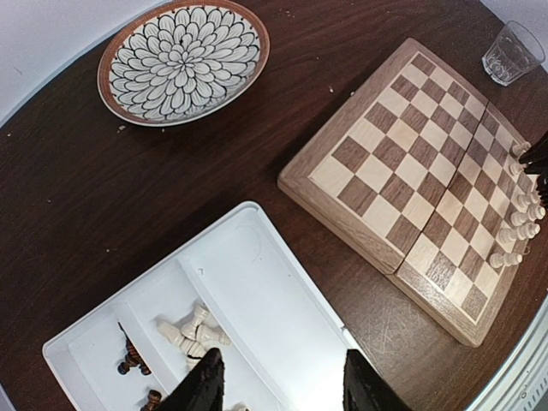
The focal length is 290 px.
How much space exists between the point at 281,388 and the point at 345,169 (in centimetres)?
22.2

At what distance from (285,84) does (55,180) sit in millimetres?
303

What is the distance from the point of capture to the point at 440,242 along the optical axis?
262 mm

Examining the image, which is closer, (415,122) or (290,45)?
(415,122)

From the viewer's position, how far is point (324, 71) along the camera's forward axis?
0.324 metres

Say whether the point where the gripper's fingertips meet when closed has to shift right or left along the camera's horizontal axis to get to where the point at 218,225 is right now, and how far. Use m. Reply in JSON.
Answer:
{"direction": "left", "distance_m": 0.053}

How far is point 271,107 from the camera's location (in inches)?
12.13

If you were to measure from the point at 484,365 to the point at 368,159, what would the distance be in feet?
0.950

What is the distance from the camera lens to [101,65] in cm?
26.7

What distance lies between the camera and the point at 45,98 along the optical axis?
0.297 metres

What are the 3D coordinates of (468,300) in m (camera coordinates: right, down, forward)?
(0.197, 0.091, 0.252)

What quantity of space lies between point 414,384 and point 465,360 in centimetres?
7.2

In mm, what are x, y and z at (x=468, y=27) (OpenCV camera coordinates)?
(347, -345, 381)

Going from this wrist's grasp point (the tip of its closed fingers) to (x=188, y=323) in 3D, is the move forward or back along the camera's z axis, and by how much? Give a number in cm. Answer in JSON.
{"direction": "forward", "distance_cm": 15.0}

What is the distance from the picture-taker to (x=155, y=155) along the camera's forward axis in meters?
0.288

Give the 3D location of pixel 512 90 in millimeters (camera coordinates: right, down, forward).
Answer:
(398, -213, 356)

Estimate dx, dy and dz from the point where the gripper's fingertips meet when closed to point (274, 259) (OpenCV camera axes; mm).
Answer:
(-8, -10, 177)

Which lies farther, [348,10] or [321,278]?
[348,10]

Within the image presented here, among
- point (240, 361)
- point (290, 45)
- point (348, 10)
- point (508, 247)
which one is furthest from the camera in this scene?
point (348, 10)

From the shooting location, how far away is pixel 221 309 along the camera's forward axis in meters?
0.257

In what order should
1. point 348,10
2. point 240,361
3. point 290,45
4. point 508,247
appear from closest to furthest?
point 240,361 < point 508,247 < point 290,45 < point 348,10

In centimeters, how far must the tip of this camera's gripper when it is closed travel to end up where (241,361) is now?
18.1

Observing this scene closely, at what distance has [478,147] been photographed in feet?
0.954

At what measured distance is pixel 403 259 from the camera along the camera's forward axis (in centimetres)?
25.7

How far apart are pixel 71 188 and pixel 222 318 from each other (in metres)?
0.228

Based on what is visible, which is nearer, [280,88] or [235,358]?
[235,358]

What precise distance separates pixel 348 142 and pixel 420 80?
0.475 feet
